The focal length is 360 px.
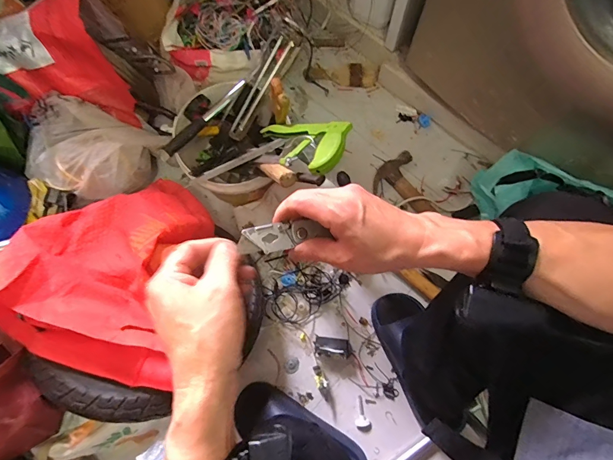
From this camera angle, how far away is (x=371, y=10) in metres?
0.779

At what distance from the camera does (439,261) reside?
0.317 metres

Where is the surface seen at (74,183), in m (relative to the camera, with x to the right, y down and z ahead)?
(-0.447, -0.090, 0.686)

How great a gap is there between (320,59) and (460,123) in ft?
1.260

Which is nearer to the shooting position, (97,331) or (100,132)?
(97,331)

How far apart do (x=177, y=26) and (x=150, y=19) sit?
54mm

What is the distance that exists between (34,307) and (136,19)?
59.6 centimetres

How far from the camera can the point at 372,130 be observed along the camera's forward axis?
87.9 centimetres

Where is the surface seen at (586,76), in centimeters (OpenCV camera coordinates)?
(40.1, -22.0, 50.9)

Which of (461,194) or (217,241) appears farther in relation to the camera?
(461,194)

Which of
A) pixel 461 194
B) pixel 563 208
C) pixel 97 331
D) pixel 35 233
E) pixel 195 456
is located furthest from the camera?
pixel 461 194

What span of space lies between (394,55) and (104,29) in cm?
63.1

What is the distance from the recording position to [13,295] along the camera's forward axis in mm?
469

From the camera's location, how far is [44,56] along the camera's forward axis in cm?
66.3

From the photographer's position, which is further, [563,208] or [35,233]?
[35,233]

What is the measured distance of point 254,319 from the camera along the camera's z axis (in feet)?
2.126

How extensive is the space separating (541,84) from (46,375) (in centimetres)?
87.2

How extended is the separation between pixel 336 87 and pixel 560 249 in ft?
2.339

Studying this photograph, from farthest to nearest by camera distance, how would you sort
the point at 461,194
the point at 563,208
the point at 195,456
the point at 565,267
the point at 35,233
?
the point at 461,194 > the point at 35,233 > the point at 563,208 > the point at 565,267 > the point at 195,456

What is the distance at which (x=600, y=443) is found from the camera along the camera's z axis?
33.9 centimetres

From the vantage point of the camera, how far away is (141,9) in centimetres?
72.5

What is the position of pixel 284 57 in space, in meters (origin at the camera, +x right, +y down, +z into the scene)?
(-0.043, -0.343, 0.709)

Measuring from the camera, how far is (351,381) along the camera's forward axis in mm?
729
